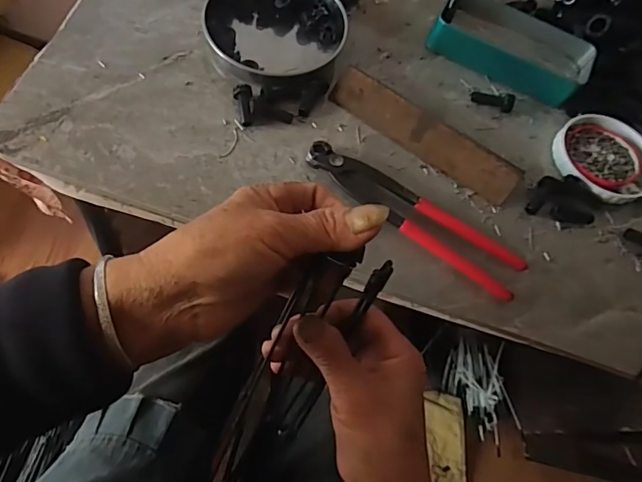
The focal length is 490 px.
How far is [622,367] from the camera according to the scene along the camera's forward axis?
0.428m

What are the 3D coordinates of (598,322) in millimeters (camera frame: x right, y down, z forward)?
(219, 62, 440)

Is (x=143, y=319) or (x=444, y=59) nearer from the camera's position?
(x=143, y=319)

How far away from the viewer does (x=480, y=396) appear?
1159 millimetres

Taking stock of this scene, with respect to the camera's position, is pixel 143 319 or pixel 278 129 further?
pixel 278 129

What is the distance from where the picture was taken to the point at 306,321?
0.304 metres

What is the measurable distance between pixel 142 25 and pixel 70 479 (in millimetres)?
445

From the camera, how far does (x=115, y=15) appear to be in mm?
457

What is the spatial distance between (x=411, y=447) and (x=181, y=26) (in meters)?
0.424

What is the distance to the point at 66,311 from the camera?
210mm

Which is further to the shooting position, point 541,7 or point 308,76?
point 541,7

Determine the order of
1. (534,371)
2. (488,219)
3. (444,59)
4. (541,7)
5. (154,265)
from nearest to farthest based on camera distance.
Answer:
1. (154,265)
2. (488,219)
3. (444,59)
4. (541,7)
5. (534,371)

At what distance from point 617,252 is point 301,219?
34.3 centimetres

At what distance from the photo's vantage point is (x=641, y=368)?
0.429 m

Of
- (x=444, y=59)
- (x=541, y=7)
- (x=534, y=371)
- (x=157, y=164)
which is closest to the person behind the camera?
(x=157, y=164)

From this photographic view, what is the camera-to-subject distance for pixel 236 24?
19.41 inches

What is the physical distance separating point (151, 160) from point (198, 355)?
0.837 feet

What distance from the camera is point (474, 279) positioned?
421 millimetres

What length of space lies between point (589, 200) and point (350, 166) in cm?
22.4

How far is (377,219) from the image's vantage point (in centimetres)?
25.5

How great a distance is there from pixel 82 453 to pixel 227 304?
1.149 ft

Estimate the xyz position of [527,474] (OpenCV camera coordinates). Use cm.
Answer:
(43.5, 50.1, 120.2)

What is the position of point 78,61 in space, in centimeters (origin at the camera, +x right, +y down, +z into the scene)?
(-23.4, -17.3, 42.5)
